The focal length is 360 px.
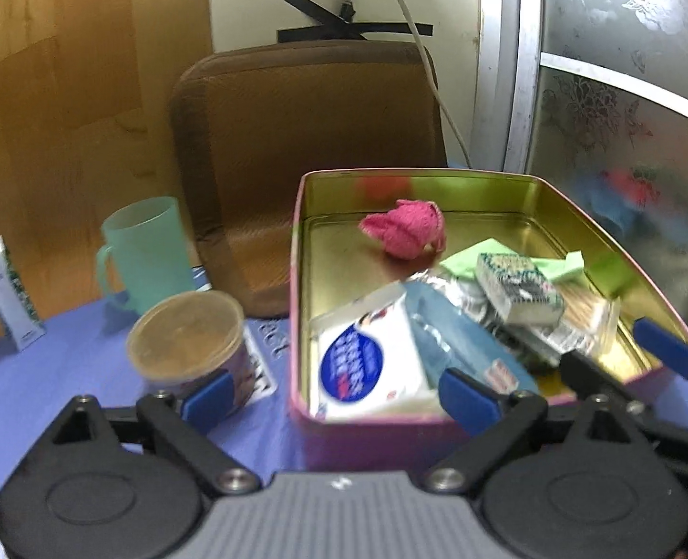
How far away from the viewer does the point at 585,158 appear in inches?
16.50

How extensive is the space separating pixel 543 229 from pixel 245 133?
375mm

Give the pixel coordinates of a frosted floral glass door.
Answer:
(617, 82)

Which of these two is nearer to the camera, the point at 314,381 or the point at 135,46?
the point at 314,381

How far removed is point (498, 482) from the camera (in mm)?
54

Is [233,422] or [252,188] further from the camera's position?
[252,188]

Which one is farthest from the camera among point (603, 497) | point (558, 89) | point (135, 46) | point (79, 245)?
point (558, 89)

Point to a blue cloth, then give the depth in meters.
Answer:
(70, 343), 0.276 meters

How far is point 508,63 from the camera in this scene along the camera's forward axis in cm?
44.8

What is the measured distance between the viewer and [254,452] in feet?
0.647

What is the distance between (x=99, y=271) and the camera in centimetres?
26.1

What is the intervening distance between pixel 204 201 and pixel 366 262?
0.198 meters

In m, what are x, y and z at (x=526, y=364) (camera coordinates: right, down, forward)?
(0.136, 0.062, 0.234)

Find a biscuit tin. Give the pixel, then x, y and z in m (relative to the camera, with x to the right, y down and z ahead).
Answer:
(379, 438), at (0.017, 0.073, 0.153)

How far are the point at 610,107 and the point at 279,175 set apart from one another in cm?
46.5

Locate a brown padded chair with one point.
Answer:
[304, 153]

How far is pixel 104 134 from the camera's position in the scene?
12.00 inches

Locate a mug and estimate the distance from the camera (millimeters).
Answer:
(146, 248), 283 millimeters

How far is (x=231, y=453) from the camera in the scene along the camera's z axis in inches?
7.77

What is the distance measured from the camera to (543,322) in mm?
235

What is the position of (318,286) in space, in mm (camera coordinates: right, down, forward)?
(-23, 7, 324)

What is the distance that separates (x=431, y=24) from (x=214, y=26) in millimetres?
305
